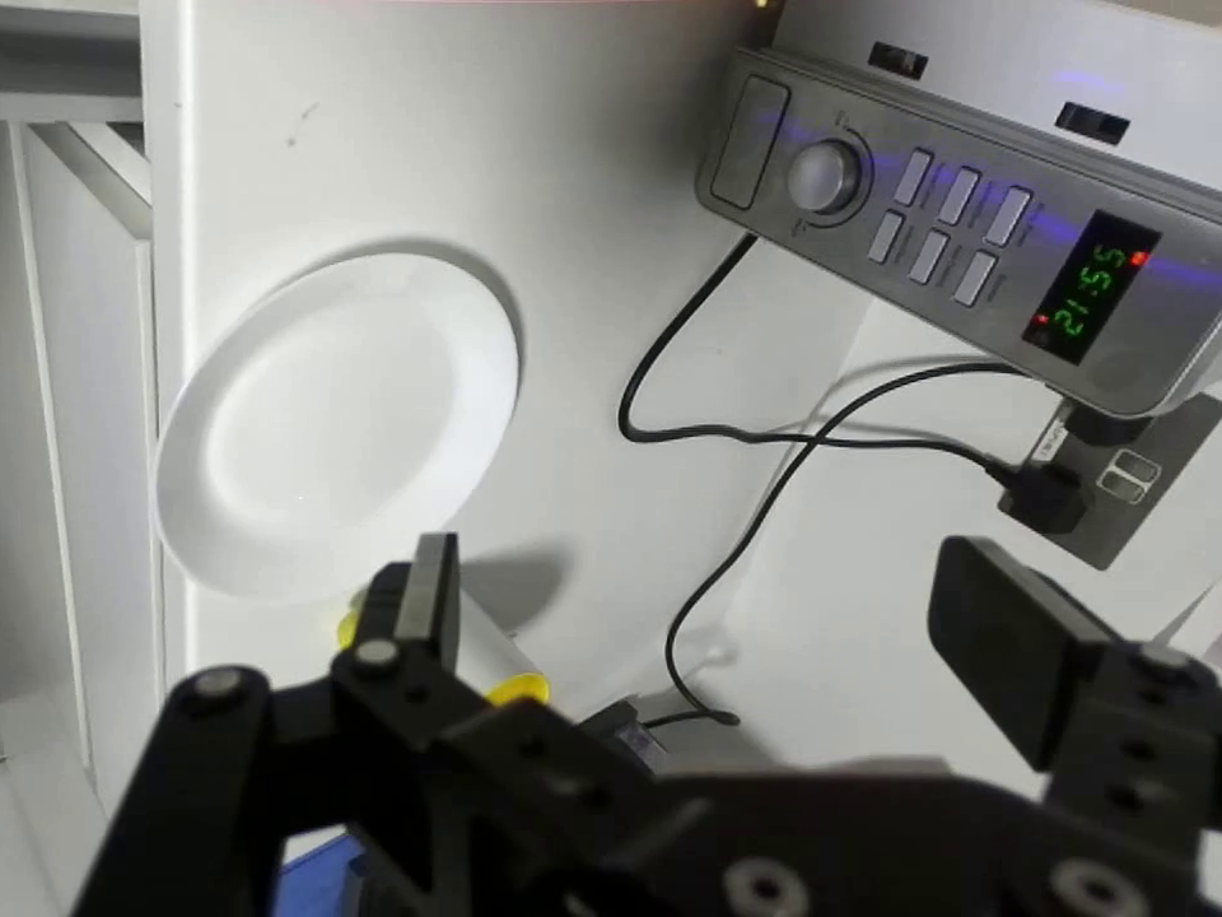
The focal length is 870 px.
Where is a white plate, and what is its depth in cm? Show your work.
Position in the image: (337, 422)
Edges: (189, 574), (480, 283)
Span in pixels = sqrt((480 - 189)**2 + (574 - 283)**2) = 412 px
True span ~ 19.4 cm
Depth = focal length * true span / span in pixels = 870 * 19.4 / 412 = 41.0 cm
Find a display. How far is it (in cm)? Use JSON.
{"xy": [1113, 250], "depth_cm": 32.8}
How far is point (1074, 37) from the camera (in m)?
0.347
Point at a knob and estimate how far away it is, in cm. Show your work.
Position in the image: (824, 173)
Edges: (788, 177), (859, 177)
Span in pixels = 859 - 788 = 71 px
True span ~ 3.2 cm
Depth = focal length * true span / span in pixels = 870 * 3.2 / 71 = 39.2 cm
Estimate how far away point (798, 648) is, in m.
0.861
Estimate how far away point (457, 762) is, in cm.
9.0
